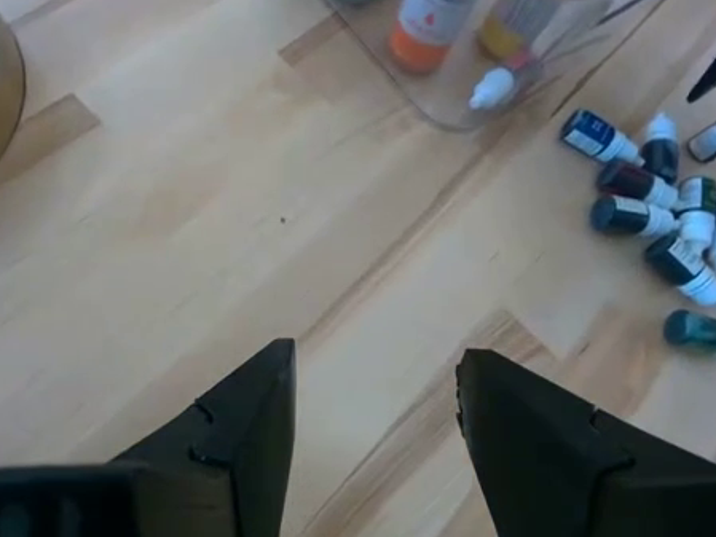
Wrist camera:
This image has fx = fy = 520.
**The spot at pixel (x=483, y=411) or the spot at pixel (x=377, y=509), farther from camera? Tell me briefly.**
I think the spot at pixel (x=377, y=509).

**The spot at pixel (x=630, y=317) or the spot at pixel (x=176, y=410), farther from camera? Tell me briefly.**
I think the spot at pixel (x=630, y=317).

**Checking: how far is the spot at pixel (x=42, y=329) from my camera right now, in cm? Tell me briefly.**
21.0 centimeters, roughly.

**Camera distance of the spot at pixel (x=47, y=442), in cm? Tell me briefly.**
Close to 19.7 centimeters.

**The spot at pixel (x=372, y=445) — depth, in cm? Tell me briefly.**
About 22.7 centimeters.

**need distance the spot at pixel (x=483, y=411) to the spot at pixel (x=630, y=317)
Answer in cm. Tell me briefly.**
~22.4 centimeters

